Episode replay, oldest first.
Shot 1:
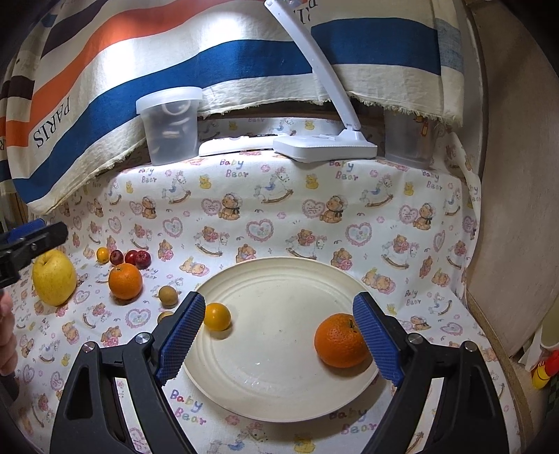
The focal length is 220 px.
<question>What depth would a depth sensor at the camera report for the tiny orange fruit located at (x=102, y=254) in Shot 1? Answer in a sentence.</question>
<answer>It's 28.1 centimeters away.</answer>
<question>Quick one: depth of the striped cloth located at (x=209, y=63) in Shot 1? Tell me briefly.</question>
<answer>Maybe 22.6 centimeters.</answer>
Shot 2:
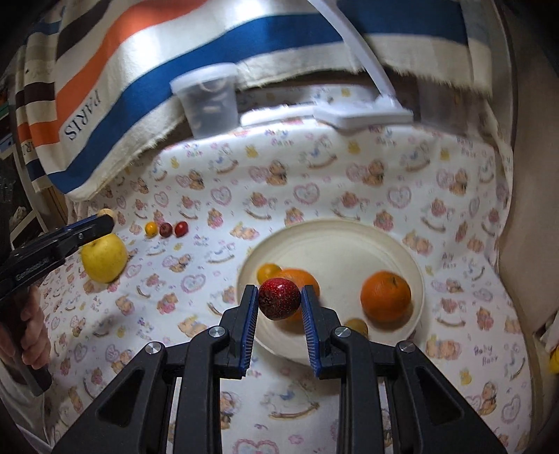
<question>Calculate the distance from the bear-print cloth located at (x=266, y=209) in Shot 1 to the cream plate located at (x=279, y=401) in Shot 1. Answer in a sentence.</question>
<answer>My estimate is 21.6 centimeters.</answer>
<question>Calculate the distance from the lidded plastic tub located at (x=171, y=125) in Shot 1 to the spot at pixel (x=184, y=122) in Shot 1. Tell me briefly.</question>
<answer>Estimated: 2.0 centimeters.</answer>
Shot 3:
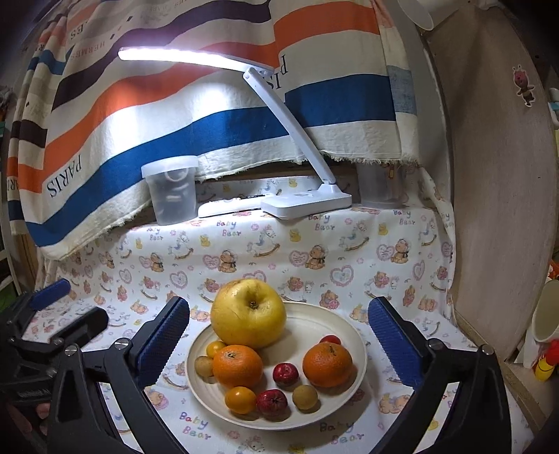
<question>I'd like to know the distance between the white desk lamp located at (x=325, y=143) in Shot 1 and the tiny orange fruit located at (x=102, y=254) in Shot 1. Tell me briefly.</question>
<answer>Somewhere around 39.3 centimeters.</answer>
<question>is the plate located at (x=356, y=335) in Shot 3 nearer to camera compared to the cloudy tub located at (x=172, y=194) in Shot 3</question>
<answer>Yep</answer>
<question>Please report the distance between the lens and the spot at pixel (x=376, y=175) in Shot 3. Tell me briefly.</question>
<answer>Roughly 29.4 centimeters.</answer>
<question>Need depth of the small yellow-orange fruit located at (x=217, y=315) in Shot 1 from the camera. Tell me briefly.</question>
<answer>Estimated at 18.7 centimeters.</answer>
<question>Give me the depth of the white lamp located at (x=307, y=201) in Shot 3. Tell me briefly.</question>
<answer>Somewhere near 29.2 centimeters.</answer>
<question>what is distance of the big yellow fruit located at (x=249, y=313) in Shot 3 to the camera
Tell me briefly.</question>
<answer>Roughly 20.9 centimeters from the viewpoint.</answer>
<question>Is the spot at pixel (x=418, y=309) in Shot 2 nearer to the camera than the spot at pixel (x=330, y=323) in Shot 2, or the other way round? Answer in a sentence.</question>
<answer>The spot at pixel (x=330, y=323) in Shot 2 is nearer the lens.</answer>
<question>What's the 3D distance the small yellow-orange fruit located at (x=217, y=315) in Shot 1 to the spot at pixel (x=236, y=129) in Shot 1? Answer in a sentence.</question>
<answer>My estimate is 30.0 centimeters.</answer>
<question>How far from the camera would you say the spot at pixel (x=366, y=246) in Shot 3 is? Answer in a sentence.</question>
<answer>The depth is 29.9 centimeters.</answer>
